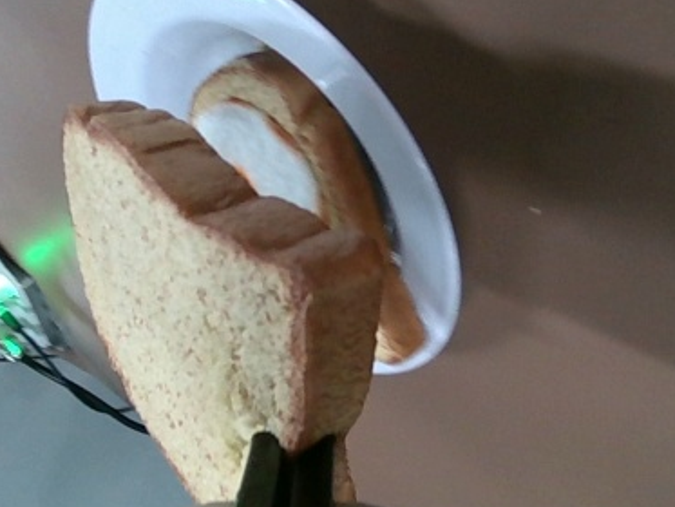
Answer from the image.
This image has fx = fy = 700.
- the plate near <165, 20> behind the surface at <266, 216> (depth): 0.144 m
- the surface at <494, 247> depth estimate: 0.291 m
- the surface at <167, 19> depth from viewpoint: 0.290 m
